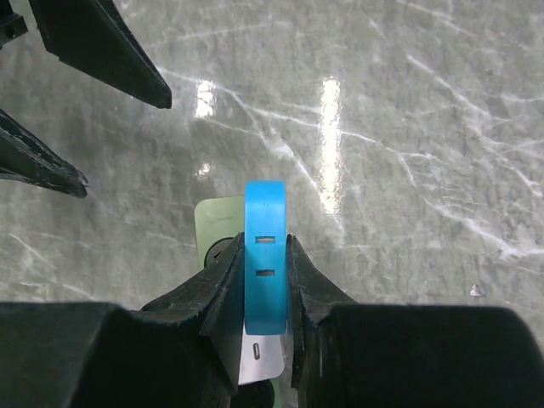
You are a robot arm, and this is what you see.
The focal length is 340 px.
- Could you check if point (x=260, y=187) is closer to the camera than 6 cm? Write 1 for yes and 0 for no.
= 0
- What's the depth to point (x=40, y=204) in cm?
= 28.2
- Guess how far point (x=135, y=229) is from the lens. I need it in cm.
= 27.6
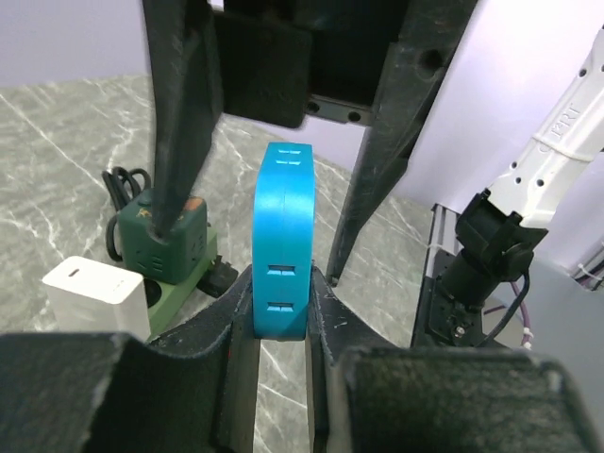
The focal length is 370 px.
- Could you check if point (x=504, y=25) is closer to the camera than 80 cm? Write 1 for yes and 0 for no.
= 1
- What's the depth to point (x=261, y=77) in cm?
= 15.9
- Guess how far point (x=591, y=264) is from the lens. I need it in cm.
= 67.0
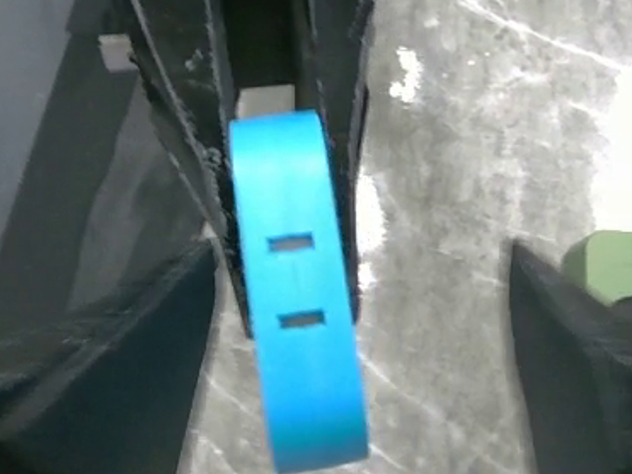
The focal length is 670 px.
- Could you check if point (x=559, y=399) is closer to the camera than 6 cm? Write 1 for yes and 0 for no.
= 0
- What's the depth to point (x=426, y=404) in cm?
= 33.3
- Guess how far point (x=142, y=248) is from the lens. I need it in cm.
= 38.6
